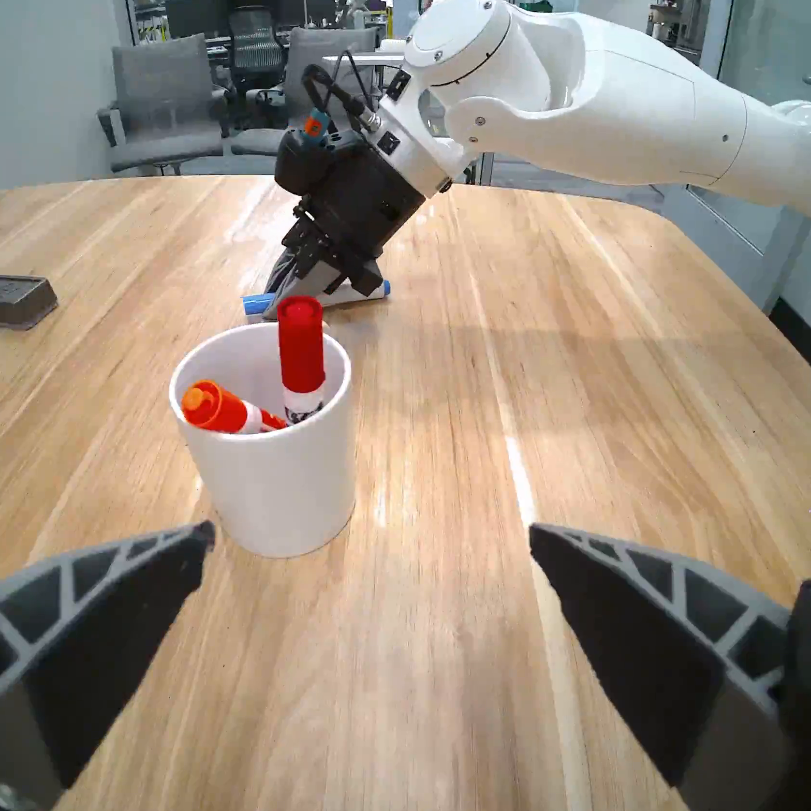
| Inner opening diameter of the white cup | 0.071 metres |
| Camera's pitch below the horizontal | 43 deg |
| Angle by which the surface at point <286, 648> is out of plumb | 90 deg |
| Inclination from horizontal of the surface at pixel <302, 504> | 90 deg |
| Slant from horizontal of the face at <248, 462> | 89 deg |
